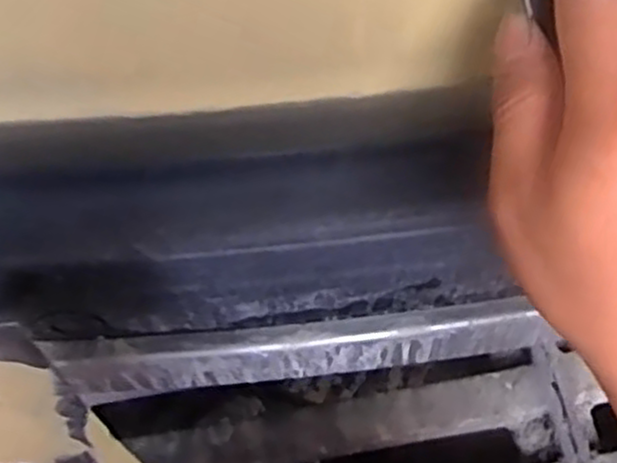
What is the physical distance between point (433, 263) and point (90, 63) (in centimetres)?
17.3

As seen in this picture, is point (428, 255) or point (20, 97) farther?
point (428, 255)

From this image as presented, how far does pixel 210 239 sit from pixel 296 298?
2.05 inches

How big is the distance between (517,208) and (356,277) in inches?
6.02

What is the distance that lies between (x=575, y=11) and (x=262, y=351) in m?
0.28

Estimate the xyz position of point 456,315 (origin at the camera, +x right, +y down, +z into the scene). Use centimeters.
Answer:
(8.5, 4.8, 42.7)

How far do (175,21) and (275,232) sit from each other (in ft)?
0.37

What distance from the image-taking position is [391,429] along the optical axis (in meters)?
0.93

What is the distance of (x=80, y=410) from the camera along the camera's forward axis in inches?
11.34

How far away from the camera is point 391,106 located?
1.048ft

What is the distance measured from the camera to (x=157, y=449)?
0.94m

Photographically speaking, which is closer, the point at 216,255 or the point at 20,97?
the point at 20,97

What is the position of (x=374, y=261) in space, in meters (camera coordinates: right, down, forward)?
(0.032, 0.015, 0.356)

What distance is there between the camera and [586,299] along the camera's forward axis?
20.8cm

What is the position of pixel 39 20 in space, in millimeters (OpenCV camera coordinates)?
(-93, -73, 277)

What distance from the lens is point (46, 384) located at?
27.7 centimetres

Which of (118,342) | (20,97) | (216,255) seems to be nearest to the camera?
(20,97)

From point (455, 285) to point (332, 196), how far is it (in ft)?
0.26

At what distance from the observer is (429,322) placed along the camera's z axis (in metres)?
0.43

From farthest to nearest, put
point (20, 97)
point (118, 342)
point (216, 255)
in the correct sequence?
point (118, 342) → point (216, 255) → point (20, 97)

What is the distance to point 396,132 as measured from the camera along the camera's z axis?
346mm

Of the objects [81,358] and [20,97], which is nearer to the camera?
[20,97]

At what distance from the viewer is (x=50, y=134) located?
1.086 ft
